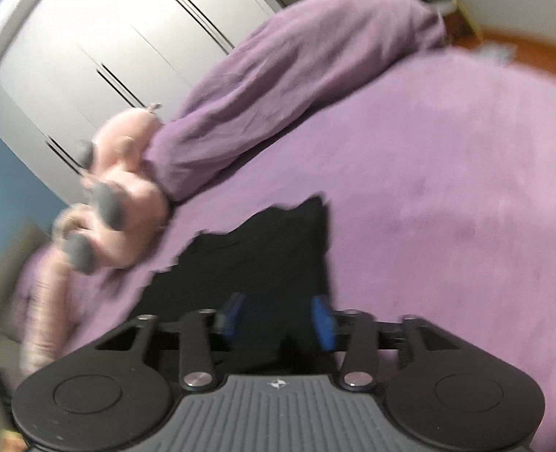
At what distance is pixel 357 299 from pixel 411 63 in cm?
38.7

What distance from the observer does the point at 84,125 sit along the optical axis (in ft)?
5.65

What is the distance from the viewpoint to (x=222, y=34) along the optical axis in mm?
1566

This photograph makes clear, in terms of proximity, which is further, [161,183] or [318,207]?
[161,183]

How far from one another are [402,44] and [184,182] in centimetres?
49.5

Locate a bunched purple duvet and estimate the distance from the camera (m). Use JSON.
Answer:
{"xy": [293, 91], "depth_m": 0.413}

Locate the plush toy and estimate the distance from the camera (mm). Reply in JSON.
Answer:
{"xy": [129, 215], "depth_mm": 480}

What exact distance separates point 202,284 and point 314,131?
264mm

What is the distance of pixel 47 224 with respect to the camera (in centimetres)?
180.2

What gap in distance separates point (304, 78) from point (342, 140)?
16.5 centimetres

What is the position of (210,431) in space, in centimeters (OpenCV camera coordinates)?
(-1.3, 3.8, 3.9)

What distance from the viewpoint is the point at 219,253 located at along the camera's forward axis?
0.997 ft

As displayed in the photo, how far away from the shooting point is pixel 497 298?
0.11 metres

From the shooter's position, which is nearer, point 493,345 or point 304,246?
point 493,345

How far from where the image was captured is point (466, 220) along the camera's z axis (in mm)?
151

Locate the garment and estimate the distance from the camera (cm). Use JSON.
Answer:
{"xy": [275, 252], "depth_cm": 25.0}

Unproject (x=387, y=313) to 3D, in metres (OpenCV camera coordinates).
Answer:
(0.068, 0.054, 0.153)

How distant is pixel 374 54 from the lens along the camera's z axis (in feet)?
1.17

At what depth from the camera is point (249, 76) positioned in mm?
422
